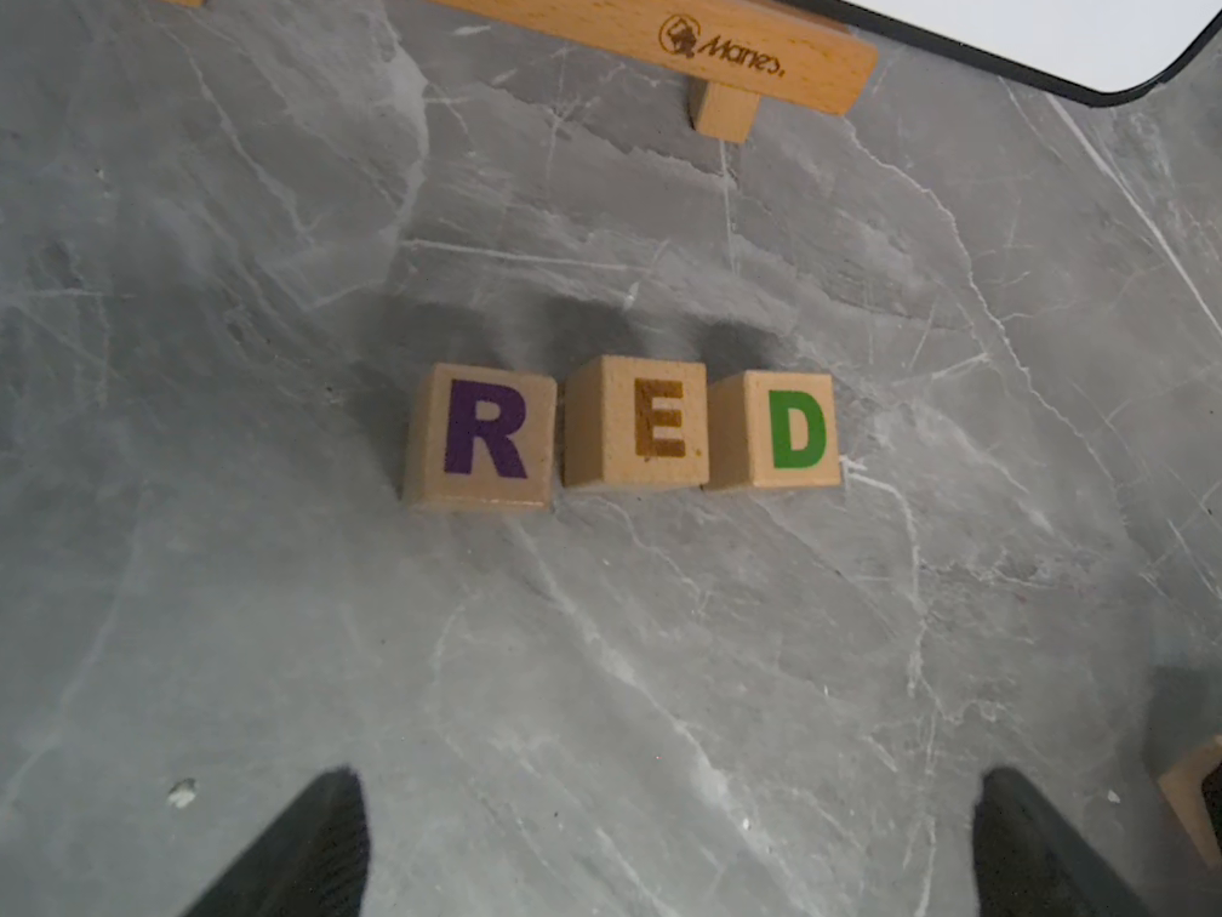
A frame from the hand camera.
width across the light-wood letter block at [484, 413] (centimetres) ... 3.2
